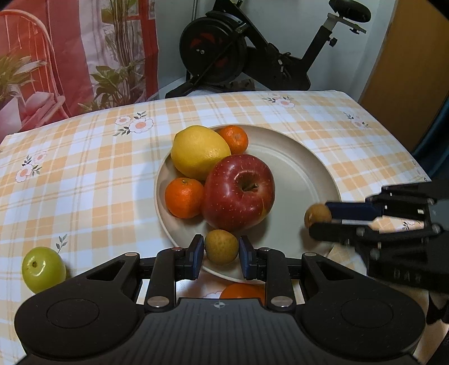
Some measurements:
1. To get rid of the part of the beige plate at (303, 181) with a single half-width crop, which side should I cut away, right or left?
right
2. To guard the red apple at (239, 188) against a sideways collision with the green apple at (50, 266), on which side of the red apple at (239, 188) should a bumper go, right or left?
left
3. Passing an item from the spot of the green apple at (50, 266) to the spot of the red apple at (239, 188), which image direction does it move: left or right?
right
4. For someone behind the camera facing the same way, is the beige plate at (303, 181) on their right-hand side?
yes
